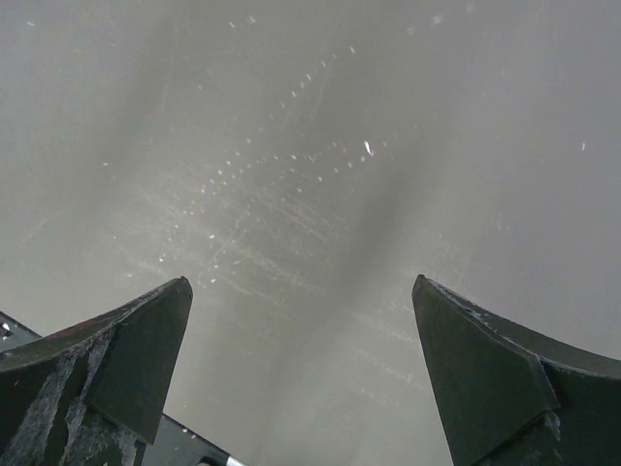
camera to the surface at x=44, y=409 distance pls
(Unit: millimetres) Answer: 67 millimetres
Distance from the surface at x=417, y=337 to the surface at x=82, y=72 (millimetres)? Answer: 411 millimetres
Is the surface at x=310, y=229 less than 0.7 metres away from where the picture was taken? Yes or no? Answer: yes
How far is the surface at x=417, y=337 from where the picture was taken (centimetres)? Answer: 32.7 centimetres
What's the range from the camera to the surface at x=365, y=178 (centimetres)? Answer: 33.4 centimetres
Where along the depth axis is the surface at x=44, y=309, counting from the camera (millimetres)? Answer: 388 millimetres
